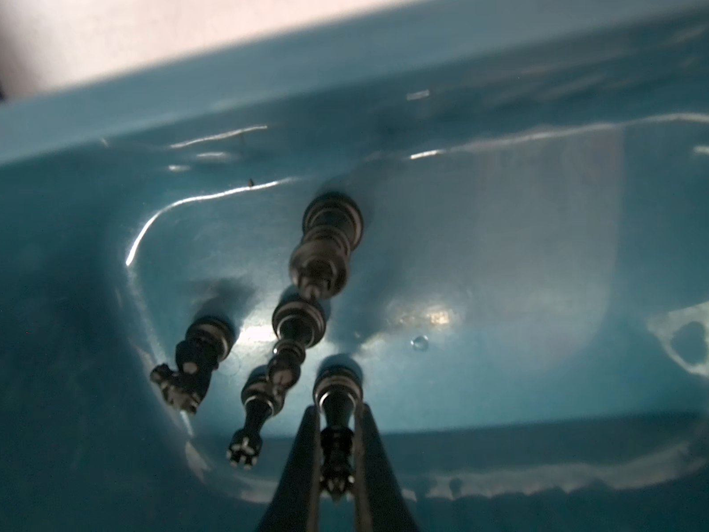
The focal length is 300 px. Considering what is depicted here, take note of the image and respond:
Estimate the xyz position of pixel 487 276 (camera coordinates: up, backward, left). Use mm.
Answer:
(-3, -106, -45)

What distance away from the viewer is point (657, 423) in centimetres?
12.8

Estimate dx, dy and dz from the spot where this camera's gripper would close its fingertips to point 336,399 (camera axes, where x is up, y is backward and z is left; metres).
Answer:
(0.000, -0.017, -0.001)

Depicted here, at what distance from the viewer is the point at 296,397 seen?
0.126 meters

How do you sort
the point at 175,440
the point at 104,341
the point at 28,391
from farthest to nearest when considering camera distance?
1. the point at 175,440
2. the point at 104,341
3. the point at 28,391

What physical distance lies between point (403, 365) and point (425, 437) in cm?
3.7

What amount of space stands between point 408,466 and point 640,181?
5.10 inches

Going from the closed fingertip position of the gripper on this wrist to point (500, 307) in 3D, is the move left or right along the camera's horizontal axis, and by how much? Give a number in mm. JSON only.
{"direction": "right", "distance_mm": 59}

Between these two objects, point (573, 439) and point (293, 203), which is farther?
point (573, 439)

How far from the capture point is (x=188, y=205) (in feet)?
0.316

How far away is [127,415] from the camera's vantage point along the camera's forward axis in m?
0.109

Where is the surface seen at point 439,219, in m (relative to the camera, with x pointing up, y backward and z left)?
(0.014, -0.098, -0.027)

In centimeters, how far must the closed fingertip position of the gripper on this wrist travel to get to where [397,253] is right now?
5.5

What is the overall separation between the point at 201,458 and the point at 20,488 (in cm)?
6.5

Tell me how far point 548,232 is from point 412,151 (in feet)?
0.167

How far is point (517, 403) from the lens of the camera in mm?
126

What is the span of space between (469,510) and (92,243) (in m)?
0.172

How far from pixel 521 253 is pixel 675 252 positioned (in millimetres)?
48

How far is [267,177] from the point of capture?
0.093 meters

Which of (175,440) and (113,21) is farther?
(175,440)

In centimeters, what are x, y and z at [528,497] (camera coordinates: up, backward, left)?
(-8.9, -13.2, -7.1)

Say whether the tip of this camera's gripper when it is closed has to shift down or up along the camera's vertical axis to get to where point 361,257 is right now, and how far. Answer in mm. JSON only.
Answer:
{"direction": "up", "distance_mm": 49}

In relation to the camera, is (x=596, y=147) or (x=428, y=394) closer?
(x=596, y=147)

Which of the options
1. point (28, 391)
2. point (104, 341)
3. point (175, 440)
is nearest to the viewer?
point (28, 391)

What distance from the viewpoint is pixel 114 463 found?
103mm

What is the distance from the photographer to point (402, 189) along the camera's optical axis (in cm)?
9.5

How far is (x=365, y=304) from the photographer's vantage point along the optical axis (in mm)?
110
